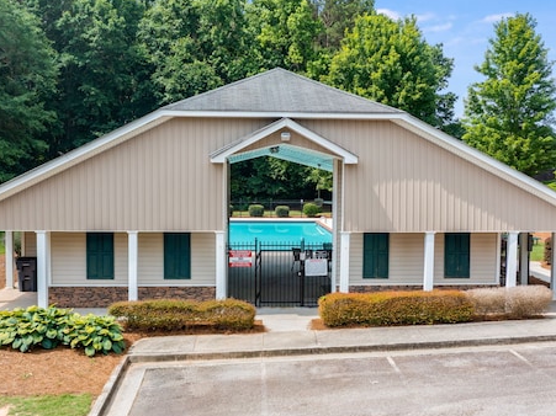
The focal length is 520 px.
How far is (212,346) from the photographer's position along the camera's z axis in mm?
11707

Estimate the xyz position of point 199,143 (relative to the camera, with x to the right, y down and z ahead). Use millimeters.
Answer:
(-2236, -1835, 14790)

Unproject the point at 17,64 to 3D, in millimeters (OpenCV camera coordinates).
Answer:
(-18148, -10022, 36520)

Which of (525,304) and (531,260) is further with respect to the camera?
(531,260)

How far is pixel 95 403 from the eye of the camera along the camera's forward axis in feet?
28.3

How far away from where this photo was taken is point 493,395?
9017 mm

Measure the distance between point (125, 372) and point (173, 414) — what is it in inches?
93.5

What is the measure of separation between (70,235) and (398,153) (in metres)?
10.1

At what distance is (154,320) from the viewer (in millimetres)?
12649

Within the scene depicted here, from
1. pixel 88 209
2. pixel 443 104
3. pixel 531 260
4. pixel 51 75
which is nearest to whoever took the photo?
pixel 88 209

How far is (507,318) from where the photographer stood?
45.4 feet

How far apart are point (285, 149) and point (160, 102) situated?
28.7 meters

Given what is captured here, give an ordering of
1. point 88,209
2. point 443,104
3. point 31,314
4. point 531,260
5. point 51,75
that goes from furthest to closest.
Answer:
1. point 443,104
2. point 51,75
3. point 531,260
4. point 88,209
5. point 31,314

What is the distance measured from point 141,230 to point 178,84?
2795 centimetres

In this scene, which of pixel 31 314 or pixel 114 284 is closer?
pixel 31 314

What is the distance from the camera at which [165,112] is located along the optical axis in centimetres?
1431

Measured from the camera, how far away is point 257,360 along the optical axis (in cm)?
1126

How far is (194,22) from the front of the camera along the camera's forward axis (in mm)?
44163

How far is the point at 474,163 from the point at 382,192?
2.77 metres

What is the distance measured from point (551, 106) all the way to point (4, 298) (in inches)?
1263

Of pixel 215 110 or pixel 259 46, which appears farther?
pixel 259 46

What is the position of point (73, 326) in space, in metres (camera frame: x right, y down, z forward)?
(-4.48, 2.61, 11.40)

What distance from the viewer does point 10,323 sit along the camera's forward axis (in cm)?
1143
